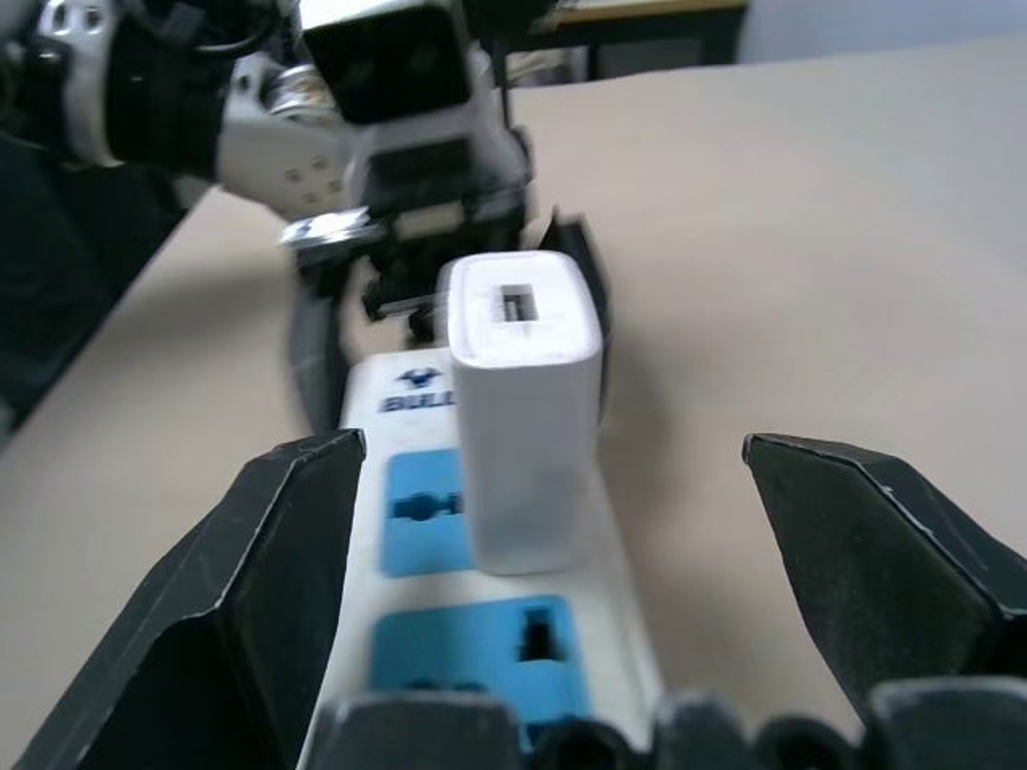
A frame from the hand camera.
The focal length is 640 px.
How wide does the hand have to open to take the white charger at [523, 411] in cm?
2.2 cm.
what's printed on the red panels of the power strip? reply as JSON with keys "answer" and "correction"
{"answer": "dark socket openings", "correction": "the panels are blue, not red"}
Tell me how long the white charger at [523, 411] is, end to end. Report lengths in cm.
5.9 cm.
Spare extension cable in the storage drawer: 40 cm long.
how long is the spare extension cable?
40 cm
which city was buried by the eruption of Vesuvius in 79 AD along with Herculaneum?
Pompeii was buried along with Herculaneum.
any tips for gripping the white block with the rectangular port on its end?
Close the jaws on its flat sides and keep them clear of the port.
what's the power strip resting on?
a plain beige tabletop
